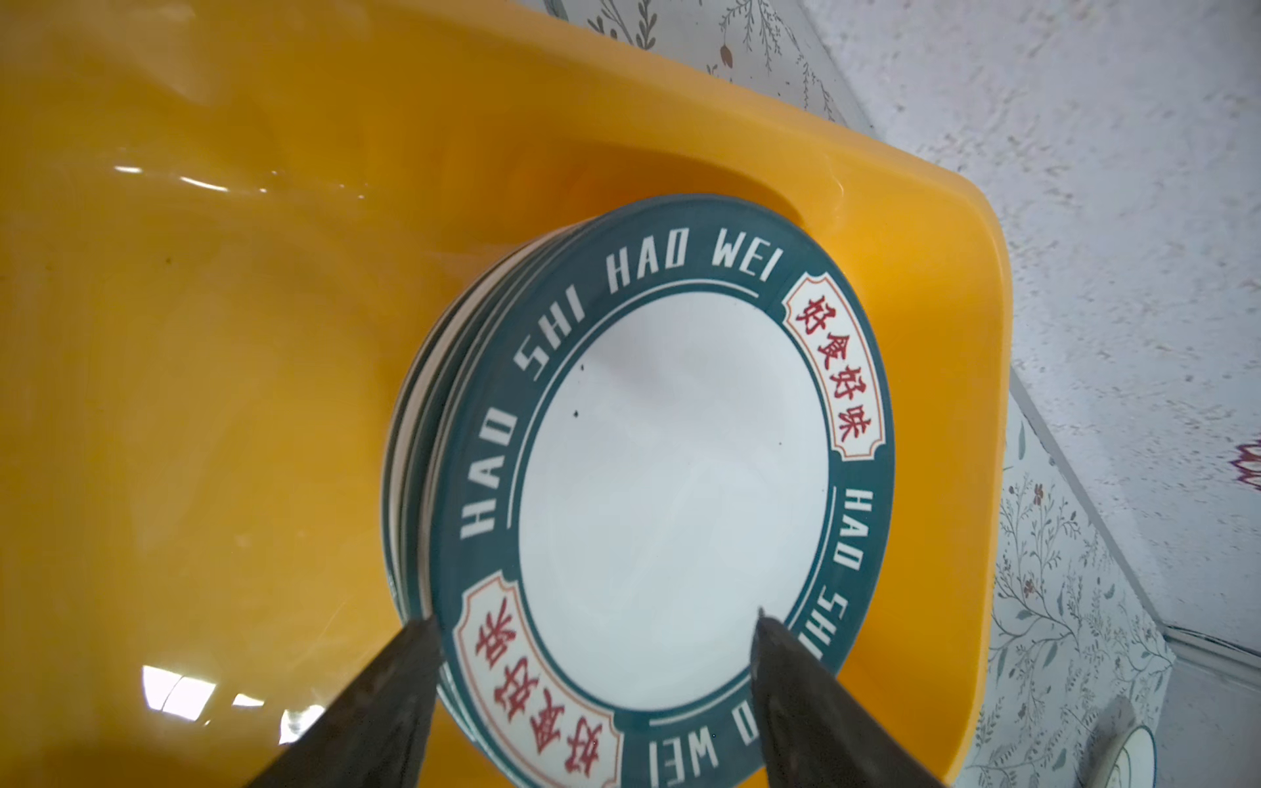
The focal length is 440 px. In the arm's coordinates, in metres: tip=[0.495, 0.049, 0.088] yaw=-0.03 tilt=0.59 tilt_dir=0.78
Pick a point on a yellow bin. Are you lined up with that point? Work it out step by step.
Yellow bin: at (273, 171)
Going straight down, the gripper lands at: (543, 581)
Offset right in the picture ≈ -0.066 m
Offset up in the picture ≈ 0.109 m
Picture right, in the arm's axes = (cos(yaw), sin(yaw)) = (cos(-0.03), sin(-0.03)) = (1.000, -0.030)
Picture up, in the arm's axes = (-sin(yaw), cos(yaw)) = (0.030, 1.000)
Move = offset right × picture right + offset up × picture up = -0.066 × (1.000, -0.030) + 0.109 × (0.030, 1.000) = (-0.063, 0.111) m
Goal = tip + move = (0.495, 0.049) + (-0.063, 0.111) = (0.432, 0.160) m
Distance to move = √((-0.063)² + 0.111²) = 0.128 m
Lined up (within 0.02 m)? 0.128 ≥ 0.02, so no
